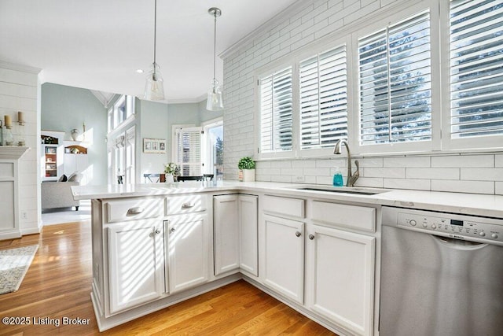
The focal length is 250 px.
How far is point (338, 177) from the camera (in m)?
2.04
